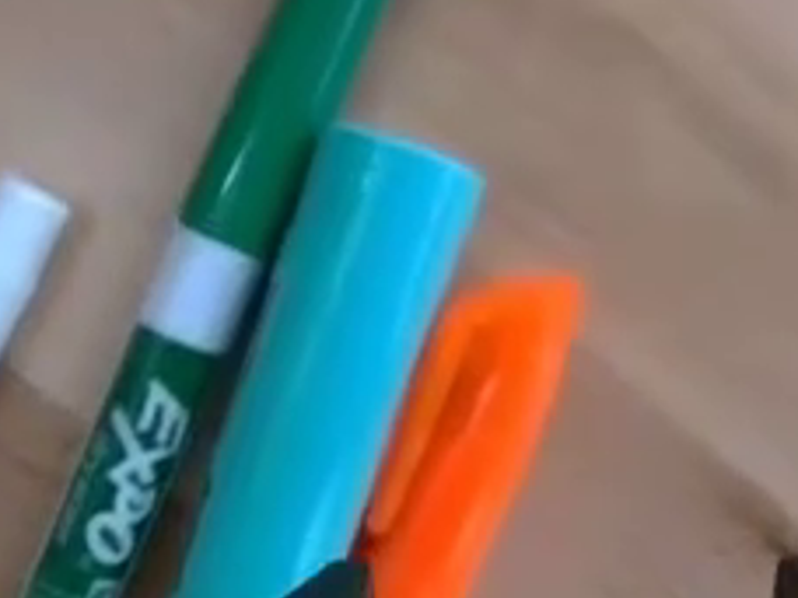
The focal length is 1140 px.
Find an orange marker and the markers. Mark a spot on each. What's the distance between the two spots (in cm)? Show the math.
Orange marker: pixel (456, 494), depth ≈ 12.5 cm
Markers: pixel (334, 333), depth ≈ 12.0 cm
Gap in the image plane ≈ 2.2 cm
Depth gap = 12.5 - 12.0 = 0.5 cm
Total distance = √(gap in the image plane² + depth gap²) = √(2.2² + 0.5²) = 2.3 cm
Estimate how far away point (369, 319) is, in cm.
12.0
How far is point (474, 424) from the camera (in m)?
0.124
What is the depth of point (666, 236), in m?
0.132
